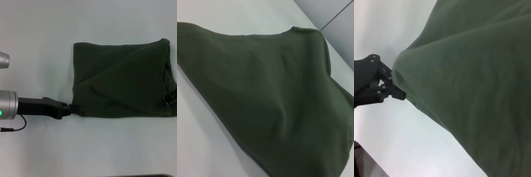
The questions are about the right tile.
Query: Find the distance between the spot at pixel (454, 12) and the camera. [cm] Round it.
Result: 30 centimeters
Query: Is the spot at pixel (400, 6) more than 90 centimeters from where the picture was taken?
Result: No
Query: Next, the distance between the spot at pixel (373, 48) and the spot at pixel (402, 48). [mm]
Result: 84 millimeters
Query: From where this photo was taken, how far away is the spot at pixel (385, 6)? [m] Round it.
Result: 0.41 meters
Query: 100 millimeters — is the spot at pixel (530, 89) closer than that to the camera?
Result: No
